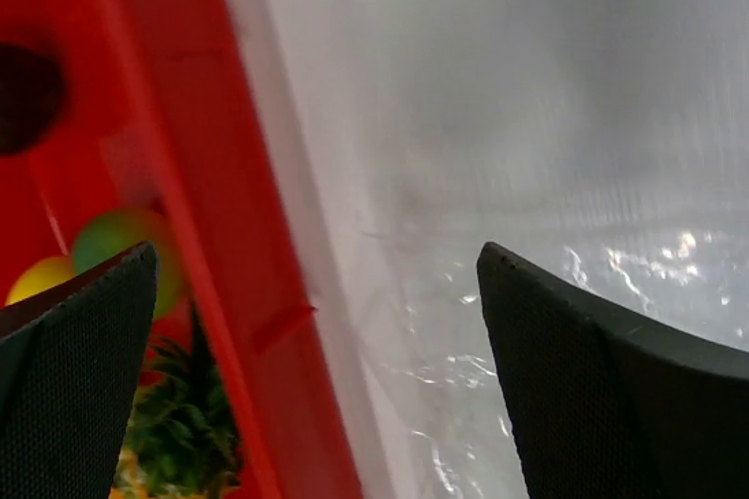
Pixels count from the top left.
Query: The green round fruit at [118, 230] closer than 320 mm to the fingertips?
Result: yes
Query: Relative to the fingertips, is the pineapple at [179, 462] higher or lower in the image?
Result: The pineapple at [179, 462] is lower in the image.
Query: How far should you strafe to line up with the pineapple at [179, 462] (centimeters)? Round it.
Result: Just about 7 cm left.
